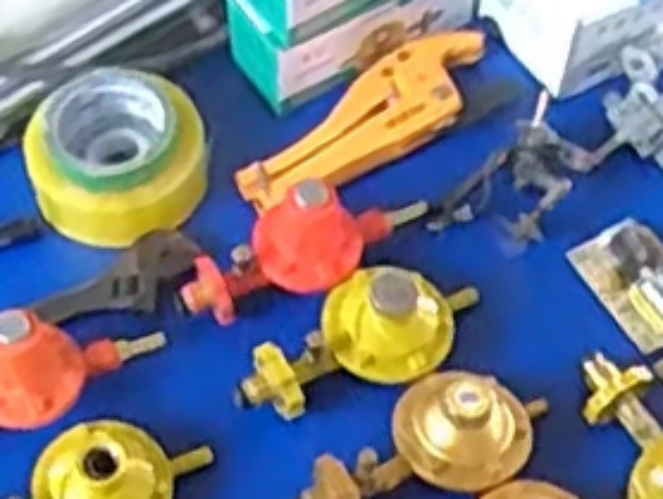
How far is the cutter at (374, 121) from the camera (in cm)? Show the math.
Opposite edges: (242, 198), (484, 37)
Real size across the line of sight ≈ 21.5 cm
Apparent size = √((484 - 242)² + (198 - 37)²) = 291 px
Focal length ≈ 1340 px
Distance from the camera = focal length · real size / apparent size = 1340 · 21.5 / 291 = 99.0 cm
